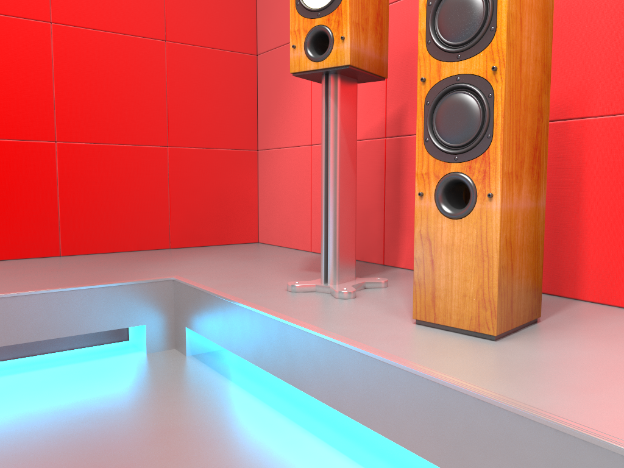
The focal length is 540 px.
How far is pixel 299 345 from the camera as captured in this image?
1232mm

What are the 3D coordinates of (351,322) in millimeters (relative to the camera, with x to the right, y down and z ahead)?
(91, 206, 1258)

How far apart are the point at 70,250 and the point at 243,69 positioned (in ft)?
4.10

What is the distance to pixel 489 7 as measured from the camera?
1.06 meters

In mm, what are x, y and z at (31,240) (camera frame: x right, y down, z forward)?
(-1200, 27, 2311)

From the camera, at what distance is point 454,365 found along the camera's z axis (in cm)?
96

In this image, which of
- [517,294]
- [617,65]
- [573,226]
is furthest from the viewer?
[573,226]

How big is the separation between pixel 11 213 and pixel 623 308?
88.8 inches

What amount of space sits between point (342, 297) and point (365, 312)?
0.17 m

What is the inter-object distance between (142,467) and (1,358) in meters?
0.93

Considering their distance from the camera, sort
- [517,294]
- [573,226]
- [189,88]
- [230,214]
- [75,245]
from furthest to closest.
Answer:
1. [230,214]
2. [189,88]
3. [75,245]
4. [573,226]
5. [517,294]

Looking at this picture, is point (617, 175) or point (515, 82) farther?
point (617, 175)

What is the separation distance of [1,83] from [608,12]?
219cm

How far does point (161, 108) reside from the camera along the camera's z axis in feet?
8.51

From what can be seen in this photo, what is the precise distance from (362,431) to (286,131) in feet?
5.70

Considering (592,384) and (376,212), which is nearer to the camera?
(592,384)

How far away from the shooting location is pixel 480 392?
831mm

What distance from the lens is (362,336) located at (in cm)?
114

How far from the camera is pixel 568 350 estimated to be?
1053mm

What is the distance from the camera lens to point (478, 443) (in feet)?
2.74

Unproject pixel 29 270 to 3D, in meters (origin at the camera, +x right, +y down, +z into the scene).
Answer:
(-1.05, 0.13, 2.01)

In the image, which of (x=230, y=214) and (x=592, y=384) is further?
(x=230, y=214)

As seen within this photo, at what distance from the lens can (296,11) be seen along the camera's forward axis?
5.08 ft
